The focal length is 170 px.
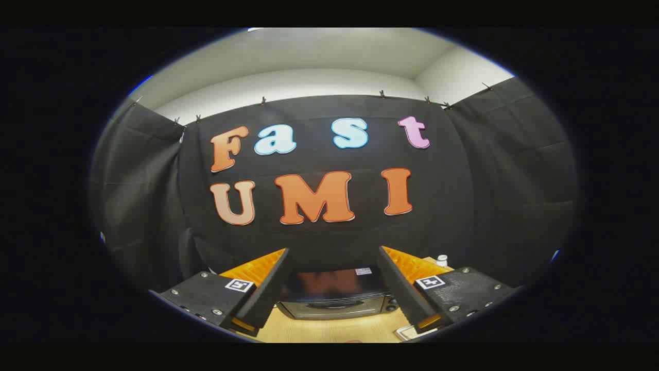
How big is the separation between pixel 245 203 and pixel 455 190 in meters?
1.199

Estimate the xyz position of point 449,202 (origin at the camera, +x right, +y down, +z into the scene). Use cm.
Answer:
(69.6, 6.8, 84.3)

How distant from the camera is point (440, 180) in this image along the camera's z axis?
839 millimetres

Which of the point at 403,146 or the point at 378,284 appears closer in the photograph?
the point at 378,284

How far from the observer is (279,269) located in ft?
0.378

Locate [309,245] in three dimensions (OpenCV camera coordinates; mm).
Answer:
(-120, 297, 778)

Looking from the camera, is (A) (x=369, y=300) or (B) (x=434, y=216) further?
(B) (x=434, y=216)

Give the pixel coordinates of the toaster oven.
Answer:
[334, 299]

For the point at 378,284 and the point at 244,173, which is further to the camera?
the point at 244,173

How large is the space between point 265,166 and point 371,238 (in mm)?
660

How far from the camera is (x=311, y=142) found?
0.775 meters

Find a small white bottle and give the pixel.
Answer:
(441, 260)

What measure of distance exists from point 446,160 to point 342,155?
64.6 cm

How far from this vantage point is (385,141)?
0.808 metres

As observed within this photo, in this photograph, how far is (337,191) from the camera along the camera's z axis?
0.785 meters

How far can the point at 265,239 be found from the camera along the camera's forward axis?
765 millimetres

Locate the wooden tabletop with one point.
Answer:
[329, 330]

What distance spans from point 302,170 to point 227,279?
2.374 feet

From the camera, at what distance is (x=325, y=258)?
782 millimetres

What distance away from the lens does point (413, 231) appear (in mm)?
815
